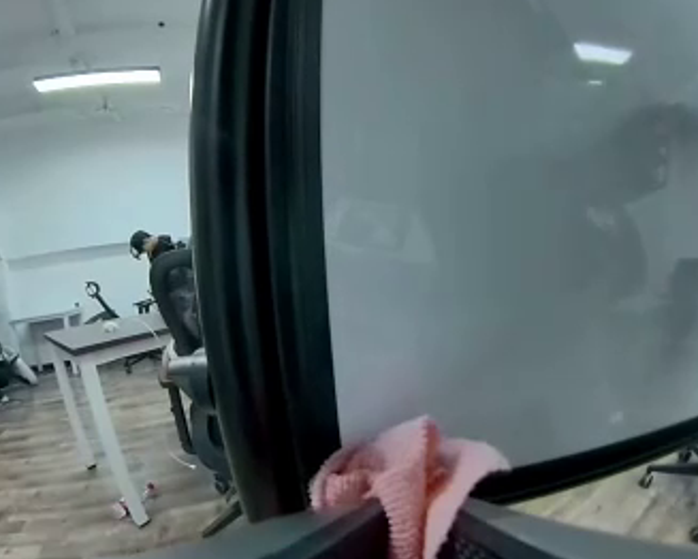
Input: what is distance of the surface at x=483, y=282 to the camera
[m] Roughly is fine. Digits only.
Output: 0.11
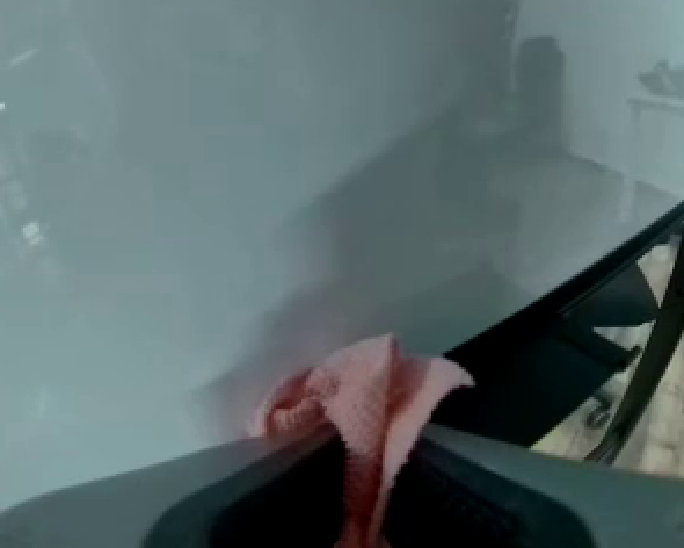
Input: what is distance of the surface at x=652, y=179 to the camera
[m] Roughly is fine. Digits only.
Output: 0.18
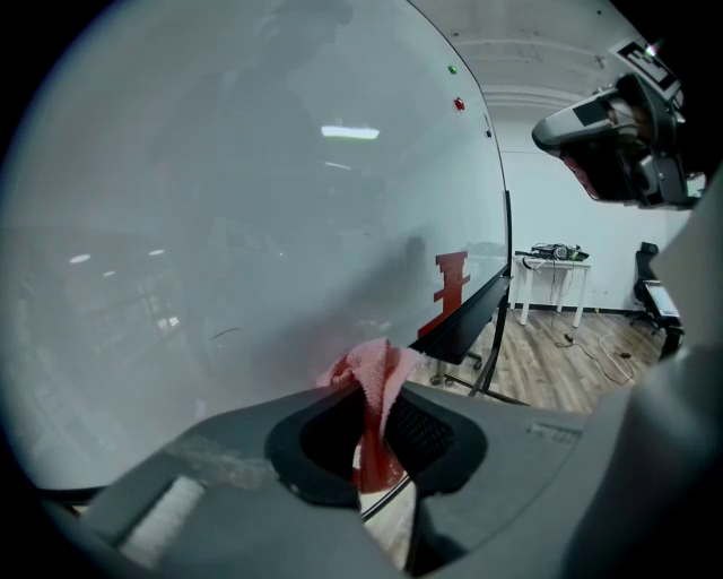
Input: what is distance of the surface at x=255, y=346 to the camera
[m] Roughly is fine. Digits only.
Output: 0.08
